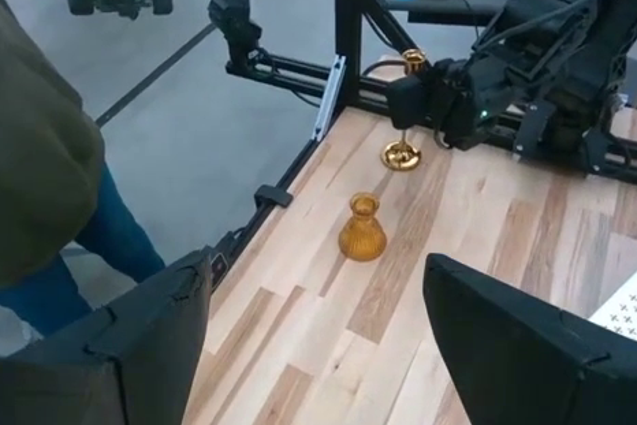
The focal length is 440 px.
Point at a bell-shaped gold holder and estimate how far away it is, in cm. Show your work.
Pixel: (362, 239)
Edges: (343, 227), (382, 227)
Apparent size = 382 - 343 = 39 px
True size ≈ 5.3 cm
Distance = focal length * true size / apparent size = 440 * 5.3 / 39 = 59.8 cm
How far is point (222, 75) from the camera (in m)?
2.246
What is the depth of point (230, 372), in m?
0.552
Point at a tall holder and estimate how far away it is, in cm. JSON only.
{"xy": [402, 156], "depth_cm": 74.2}
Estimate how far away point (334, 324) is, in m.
0.576
